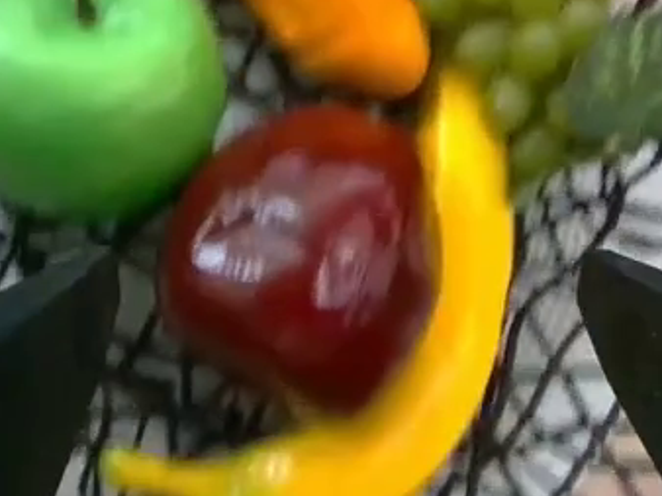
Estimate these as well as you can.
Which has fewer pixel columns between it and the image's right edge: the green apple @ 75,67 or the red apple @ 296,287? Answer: the red apple
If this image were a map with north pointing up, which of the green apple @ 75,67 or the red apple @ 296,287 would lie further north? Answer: the green apple
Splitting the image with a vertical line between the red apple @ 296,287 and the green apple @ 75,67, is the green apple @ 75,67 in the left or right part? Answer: left
